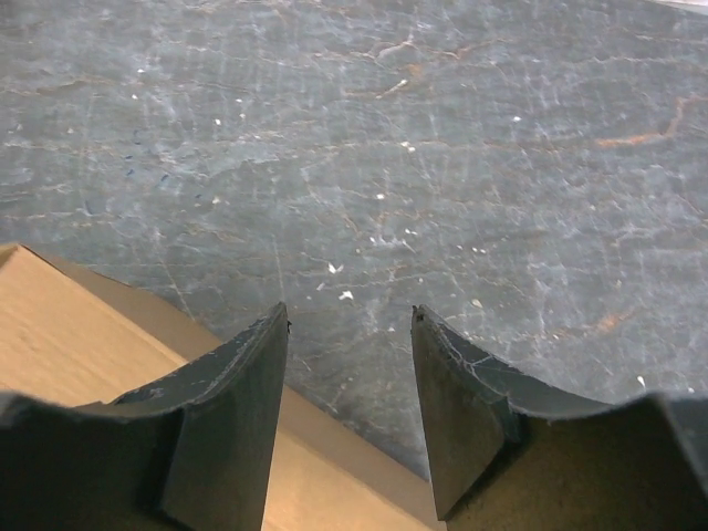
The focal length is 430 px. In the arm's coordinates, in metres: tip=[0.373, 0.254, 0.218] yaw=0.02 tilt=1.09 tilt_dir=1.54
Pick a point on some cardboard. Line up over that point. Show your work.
Cardboard: at (86, 337)
Where the gripper would land: (326, 336)
Gap right in the picture ≈ -0.097 m
Gap up in the picture ≈ -0.007 m
Picture right, in the arm's axes = (cos(yaw), sin(yaw)) = (cos(0.02), sin(0.02)) = (1.000, 0.020)
Picture up, in the arm's axes = (-sin(yaw), cos(yaw)) = (-0.020, 1.000)
Move = gap right * picture right + gap up * picture up = -0.097 * (1.000, 0.020) + (-0.007) * (-0.020, 1.000) = (-0.097, -0.009) m
Target = tip + move = (0.373, 0.254) + (-0.097, -0.009) = (0.276, 0.245) m
Distance to move = sqrt((-0.097)^2 + (-0.009)^2) = 0.097 m
Lined up before the move (within 0.02 m)? 0.097 >= 0.02, so no
